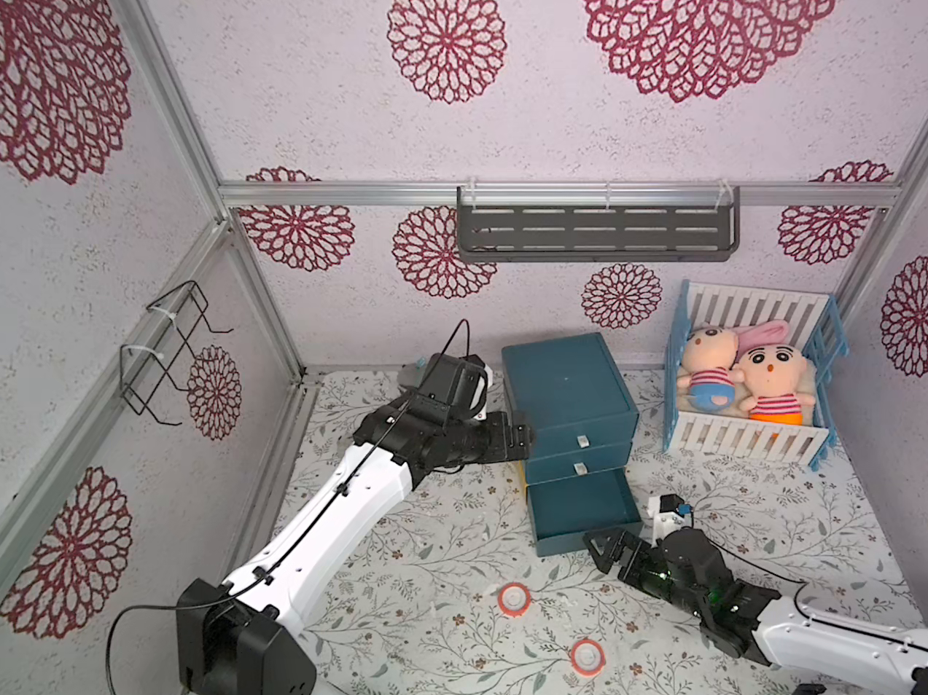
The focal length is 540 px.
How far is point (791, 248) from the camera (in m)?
1.075
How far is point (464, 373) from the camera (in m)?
0.615
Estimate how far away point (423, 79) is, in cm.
82.6
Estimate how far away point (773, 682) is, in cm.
81.9
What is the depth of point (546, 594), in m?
0.908
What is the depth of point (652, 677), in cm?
82.3
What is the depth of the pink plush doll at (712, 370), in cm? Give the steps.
Physical span ≈ 16.8 cm
Opposite edges: (704, 410), (720, 329)
Span in pixels = √((720 − 704)² + (410 − 329)²) = 83 px
Distance = focal length × physical span / span in pixels = 540 × 16.8 / 83 = 109.3 cm
